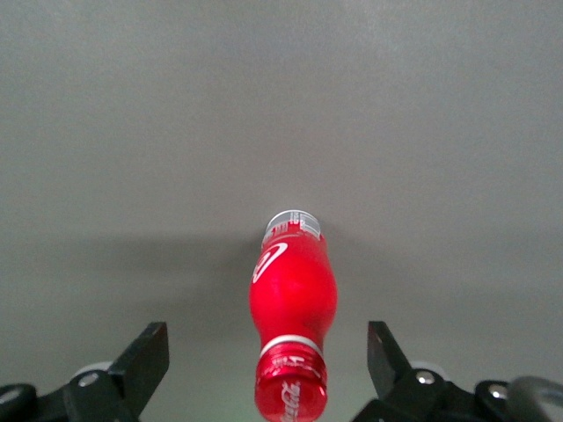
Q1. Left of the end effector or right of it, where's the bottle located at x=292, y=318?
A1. right

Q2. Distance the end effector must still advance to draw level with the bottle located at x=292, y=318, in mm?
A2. 6

